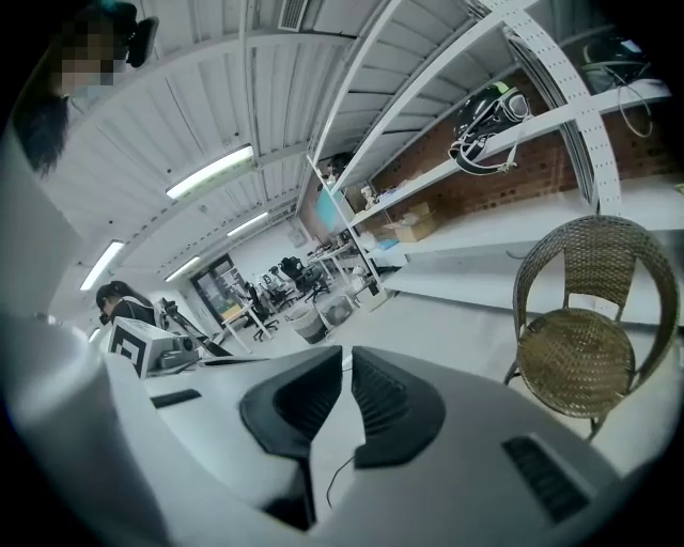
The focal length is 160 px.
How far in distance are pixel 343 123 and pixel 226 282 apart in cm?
564.3

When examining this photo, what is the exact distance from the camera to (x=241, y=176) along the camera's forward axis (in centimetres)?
206.9

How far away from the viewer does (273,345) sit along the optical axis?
231.6 cm

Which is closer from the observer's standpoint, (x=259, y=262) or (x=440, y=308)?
(x=440, y=308)

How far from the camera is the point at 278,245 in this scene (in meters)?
5.028

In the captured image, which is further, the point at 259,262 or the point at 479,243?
the point at 259,262

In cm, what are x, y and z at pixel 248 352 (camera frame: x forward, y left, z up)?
(241.2, 178.5, -149.0)

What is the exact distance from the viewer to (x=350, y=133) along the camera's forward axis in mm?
1371

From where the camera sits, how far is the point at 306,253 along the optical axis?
525.7 centimetres

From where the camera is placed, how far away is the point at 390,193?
1151 mm

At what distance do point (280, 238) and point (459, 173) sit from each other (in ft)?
16.732

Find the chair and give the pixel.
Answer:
(577, 366)

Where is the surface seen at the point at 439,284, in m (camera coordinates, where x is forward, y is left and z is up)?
(1.299, -0.806, -0.140)

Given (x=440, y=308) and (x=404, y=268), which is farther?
(x=404, y=268)

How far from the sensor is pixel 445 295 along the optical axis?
3.778 ft

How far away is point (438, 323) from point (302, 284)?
2766mm

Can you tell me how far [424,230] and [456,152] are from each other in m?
0.702

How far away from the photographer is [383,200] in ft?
3.822
